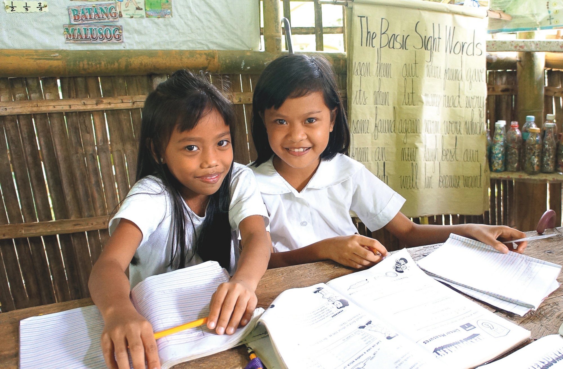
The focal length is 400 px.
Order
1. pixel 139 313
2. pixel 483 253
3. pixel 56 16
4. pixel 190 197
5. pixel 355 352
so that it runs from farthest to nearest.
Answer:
1. pixel 56 16
2. pixel 190 197
3. pixel 483 253
4. pixel 139 313
5. pixel 355 352

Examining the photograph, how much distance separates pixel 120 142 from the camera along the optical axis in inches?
94.3

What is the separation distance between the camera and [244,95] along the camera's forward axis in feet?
8.16

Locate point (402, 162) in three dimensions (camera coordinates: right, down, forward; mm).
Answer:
(712, -128, 2350)

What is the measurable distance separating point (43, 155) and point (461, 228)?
2229mm

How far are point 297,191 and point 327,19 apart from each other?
5.47m

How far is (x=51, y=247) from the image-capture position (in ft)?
8.09

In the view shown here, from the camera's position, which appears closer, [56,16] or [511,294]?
[511,294]

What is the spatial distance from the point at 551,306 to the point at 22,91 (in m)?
2.54

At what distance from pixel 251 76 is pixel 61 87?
43.1 inches

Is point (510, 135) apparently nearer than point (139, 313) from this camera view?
No

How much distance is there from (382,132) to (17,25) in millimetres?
2034

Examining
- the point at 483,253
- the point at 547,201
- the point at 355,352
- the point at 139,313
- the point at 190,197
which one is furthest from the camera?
the point at 547,201

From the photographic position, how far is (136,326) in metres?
0.71

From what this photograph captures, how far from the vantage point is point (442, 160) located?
238 cm

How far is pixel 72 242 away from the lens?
98.0 inches

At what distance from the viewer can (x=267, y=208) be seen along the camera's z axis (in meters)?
1.56

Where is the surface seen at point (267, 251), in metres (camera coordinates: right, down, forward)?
(-0.04, 0.19, 1.15)

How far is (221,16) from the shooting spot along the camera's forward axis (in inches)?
91.5

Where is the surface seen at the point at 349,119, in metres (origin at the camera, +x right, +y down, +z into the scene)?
(0.38, -0.37, 2.24)

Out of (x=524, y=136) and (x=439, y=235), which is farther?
(x=524, y=136)

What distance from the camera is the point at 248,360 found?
712 mm

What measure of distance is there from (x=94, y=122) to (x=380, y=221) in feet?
5.70
